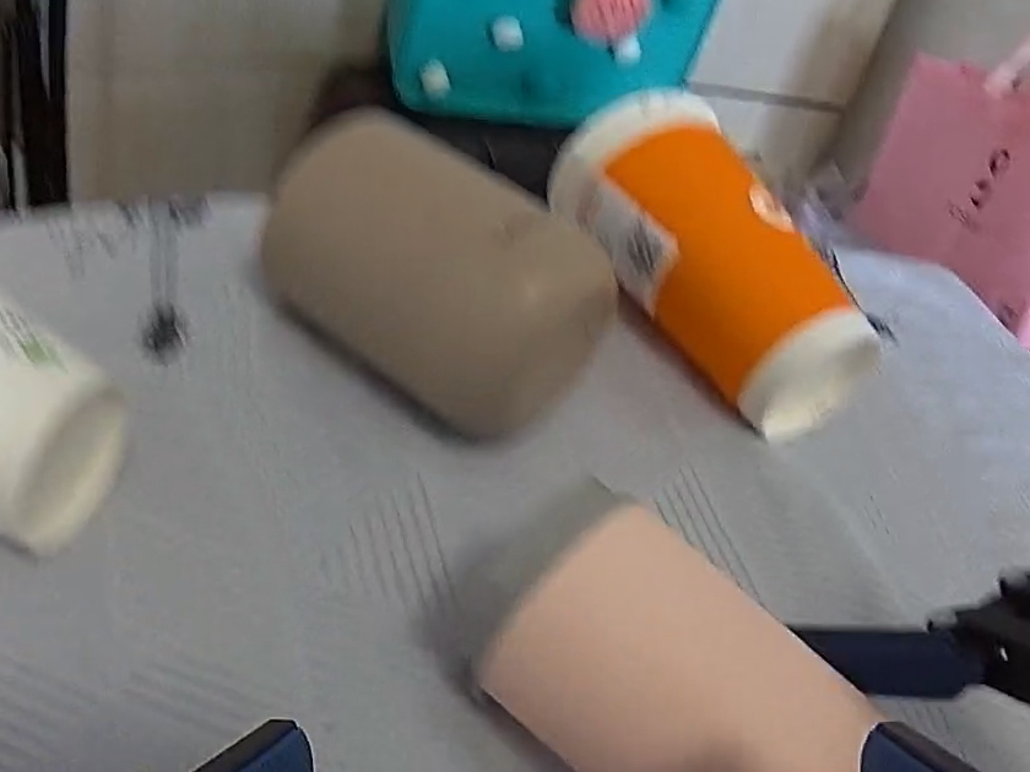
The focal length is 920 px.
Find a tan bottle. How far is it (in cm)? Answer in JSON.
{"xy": [413, 255], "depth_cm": 26.5}
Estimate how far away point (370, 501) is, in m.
0.277
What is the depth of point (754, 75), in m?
1.114
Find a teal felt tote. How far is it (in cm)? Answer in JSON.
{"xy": [529, 6], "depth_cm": 72.7}
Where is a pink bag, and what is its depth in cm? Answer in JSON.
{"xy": [992, 184], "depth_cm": 92.5}
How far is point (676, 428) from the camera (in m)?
0.341
